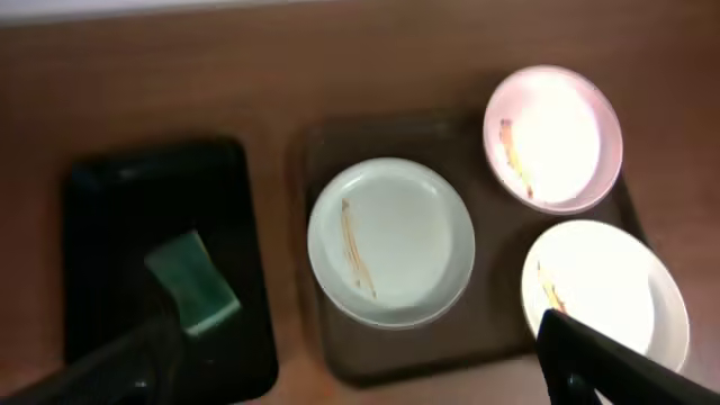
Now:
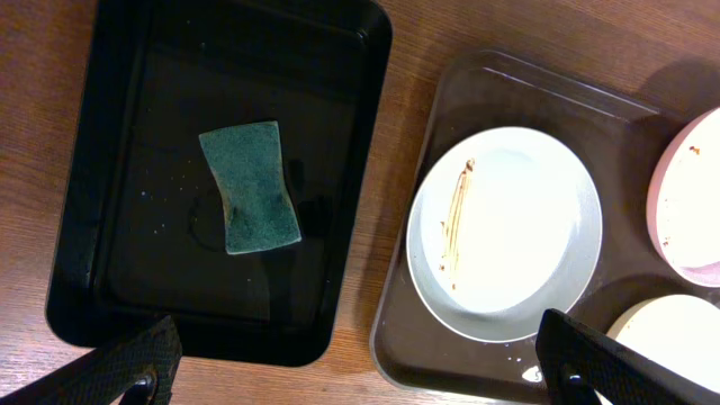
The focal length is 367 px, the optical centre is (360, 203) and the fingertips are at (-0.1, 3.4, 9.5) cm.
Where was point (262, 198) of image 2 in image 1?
[199, 285]
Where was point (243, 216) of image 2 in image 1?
[189, 302]
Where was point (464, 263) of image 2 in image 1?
[374, 273]
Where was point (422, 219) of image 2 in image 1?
[328, 256]
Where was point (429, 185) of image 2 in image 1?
[317, 229]
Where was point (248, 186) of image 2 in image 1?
[186, 279]
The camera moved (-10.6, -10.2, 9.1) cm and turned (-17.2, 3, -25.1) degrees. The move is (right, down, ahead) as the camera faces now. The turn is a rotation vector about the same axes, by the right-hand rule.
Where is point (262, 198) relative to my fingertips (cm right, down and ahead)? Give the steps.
In image 1: (199, 285)
Lens distortion: small
Without the rotation = (199, 285) rotated by (17.2, -3, 25.1) degrees = (179, 95)
Disparity in y = 95 − 198 = -103 px
Pixels from centre = 95 − 203 = -108 px
Depth = (focal length × move down − pixels from centre × move ahead) / disparity = (367 × (-10.2) − (-108) × 9.1) / (-103) = (-3743.4 − (-982.8)) / (-103) = -2760.6 / (-103) = 26.8 cm
Right of the camera = (x − centre x) × depth / focal length = (262 − 360) × 26.8 / 367 = -7.2 cm
Down from the camera = (y − centre y) × depth / focal length = (198 − 203) × 26.8 / 367 = -0.4 cm
From the fingertips = (right, down, depth) − fingertips = (-7.2, -0.4, 26.8) − (-0.1, 3.4, 9.5) = (-7.1, -3.8, 17.3) cm
Between the fingers? no
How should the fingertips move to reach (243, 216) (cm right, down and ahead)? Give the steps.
In image 1: (189, 302)
Lens distortion: small
Without the rotation = (189, 302) rotated by (17.2, -3, 25.1) degrees = (164, 107)
Disparity in y = 107 − 216 = -109 px
Pixels from centre = 107 − 203 = -96 px
Depth = (focal length × move down − pixels from centre × move ahead) / disparity = (367 × (-10.2) − (-96) × 9.1) / (-109) = (-3743.4 − (-873.6)) / (-109) = -2869.8 / (-109) = 26.3 cm
Right of the camera = (x − centre x) × depth / focal length = (243 − 360) × 26.3 / 367 = -8.4 cm
Down from the camera = (y − centre y) × depth / focal length = (216 − 203) × 26.3 / 367 = 0.9 cm
From the fingertips = (right, down, depth) − fingertips = (-8.4, 0.9, 26.3) − (-0.1, 3.4, 9.5) = (-8.3, -2.5, 16.8) cm
Between the fingers? no
